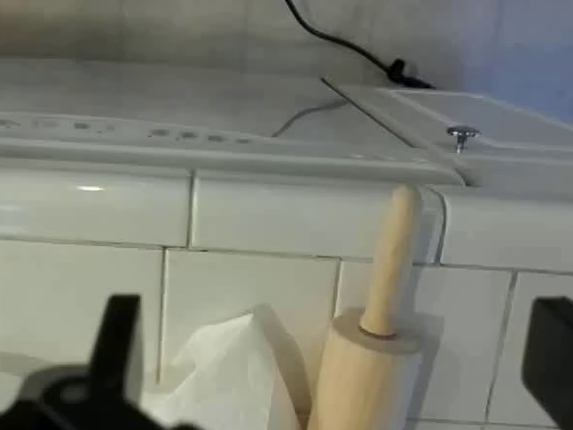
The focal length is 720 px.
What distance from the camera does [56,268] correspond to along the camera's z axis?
0.445 m

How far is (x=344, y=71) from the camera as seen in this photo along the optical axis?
1.382 m

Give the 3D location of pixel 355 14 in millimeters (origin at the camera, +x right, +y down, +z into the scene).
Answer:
(122, -368, 1358)

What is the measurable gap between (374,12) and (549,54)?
0.337 metres

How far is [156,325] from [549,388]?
0.337 metres

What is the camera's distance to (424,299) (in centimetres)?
47.4

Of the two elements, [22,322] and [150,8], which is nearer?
[22,322]

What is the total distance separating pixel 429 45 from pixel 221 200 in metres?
1.035

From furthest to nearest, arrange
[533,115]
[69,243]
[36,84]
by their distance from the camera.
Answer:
[533,115] > [36,84] > [69,243]

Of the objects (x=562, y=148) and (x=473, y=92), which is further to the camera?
(x=473, y=92)

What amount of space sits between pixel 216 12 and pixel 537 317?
4.089 ft

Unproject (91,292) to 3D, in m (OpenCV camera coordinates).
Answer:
(-0.126, 0.050, 0.452)

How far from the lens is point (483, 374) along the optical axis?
493 mm

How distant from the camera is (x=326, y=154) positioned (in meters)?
0.547

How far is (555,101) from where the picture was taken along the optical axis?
4.725ft

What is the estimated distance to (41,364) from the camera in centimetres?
46.0

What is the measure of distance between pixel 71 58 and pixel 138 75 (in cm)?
26.5

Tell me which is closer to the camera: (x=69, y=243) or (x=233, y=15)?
(x=69, y=243)

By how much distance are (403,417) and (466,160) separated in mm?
262

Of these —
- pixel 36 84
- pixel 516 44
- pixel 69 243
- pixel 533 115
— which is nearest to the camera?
pixel 69 243

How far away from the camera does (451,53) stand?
4.574 feet

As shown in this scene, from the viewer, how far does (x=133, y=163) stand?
1.638ft

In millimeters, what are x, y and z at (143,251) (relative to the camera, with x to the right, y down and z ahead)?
(-91, 23, 447)
